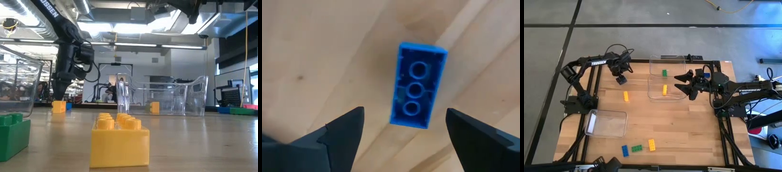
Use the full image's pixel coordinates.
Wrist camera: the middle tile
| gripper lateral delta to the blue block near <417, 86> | 1.0 centimeters right. |
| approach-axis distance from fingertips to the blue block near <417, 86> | 1.6 centimeters. |
